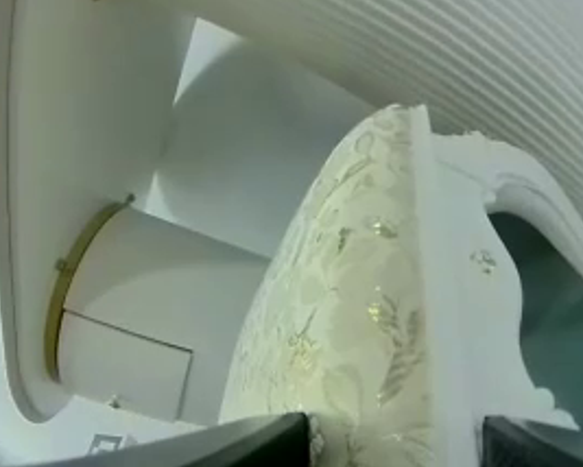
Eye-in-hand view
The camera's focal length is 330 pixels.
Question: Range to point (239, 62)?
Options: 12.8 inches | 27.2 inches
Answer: 27.2 inches

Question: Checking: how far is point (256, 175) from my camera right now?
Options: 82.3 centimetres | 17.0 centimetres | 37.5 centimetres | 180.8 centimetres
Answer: 82.3 centimetres

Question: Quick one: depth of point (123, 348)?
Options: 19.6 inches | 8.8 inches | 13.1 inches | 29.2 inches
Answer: 19.6 inches

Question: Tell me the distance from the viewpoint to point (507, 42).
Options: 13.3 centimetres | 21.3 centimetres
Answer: 21.3 centimetres

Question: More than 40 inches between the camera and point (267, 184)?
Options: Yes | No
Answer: No

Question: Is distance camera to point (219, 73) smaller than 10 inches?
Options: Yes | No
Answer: No

